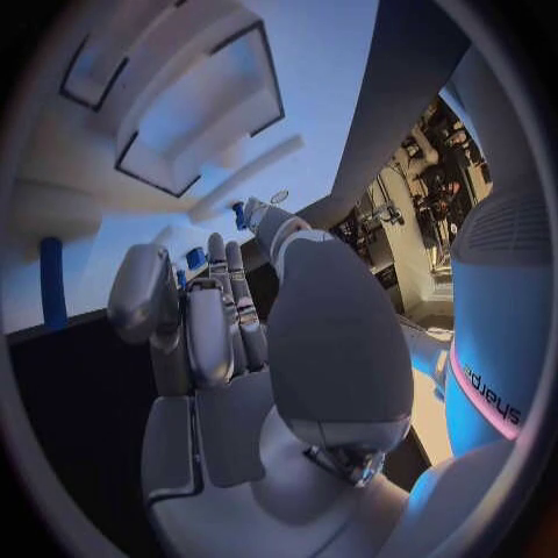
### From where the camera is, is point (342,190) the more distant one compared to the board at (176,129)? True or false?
true

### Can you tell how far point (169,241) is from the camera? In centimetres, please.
approx. 13.6 centimetres

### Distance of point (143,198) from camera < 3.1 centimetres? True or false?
false

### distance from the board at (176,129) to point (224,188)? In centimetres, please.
approx. 7.3 centimetres

